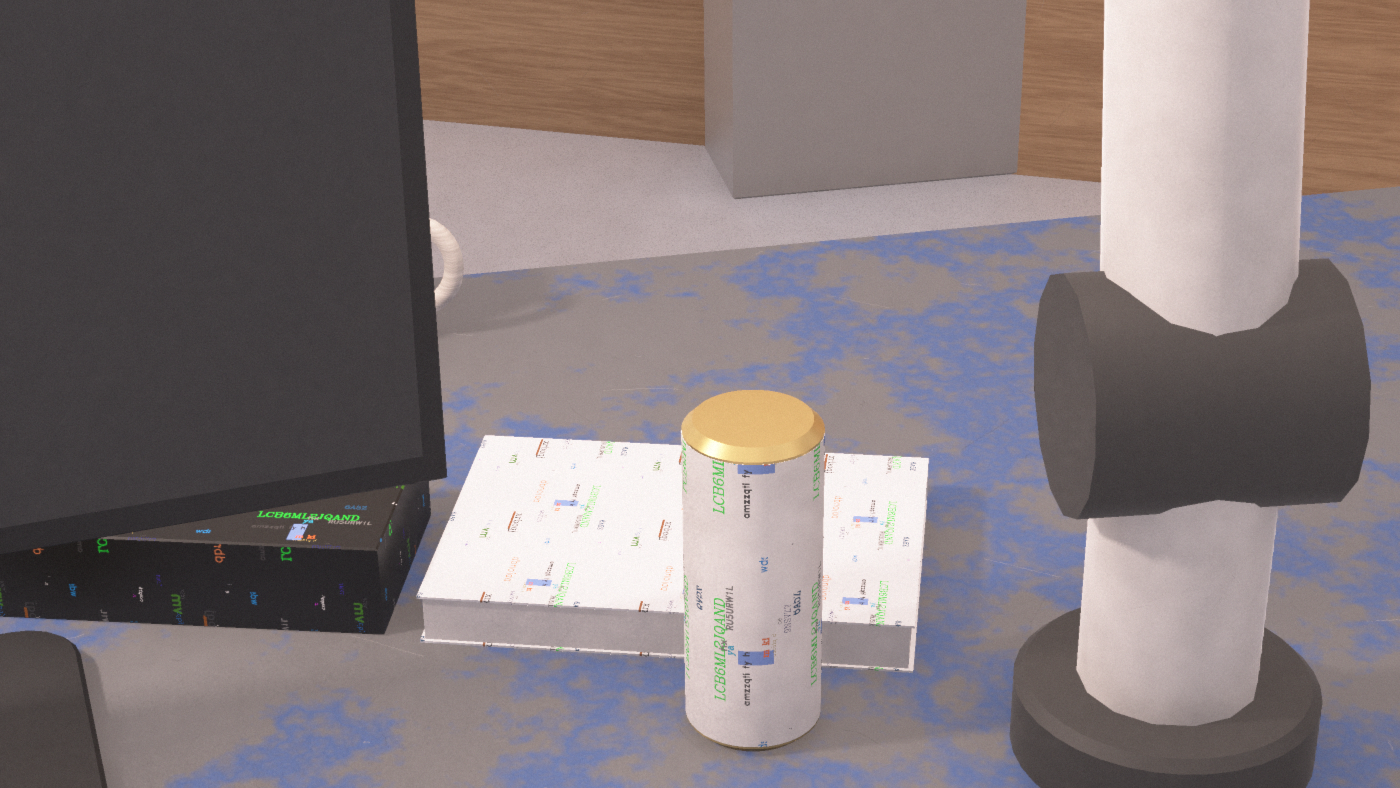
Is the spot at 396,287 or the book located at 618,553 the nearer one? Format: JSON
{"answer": "spot at 396,287"}
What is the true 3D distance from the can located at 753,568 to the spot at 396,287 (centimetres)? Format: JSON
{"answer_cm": 16.7}
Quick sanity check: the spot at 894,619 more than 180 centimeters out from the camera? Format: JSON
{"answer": false}
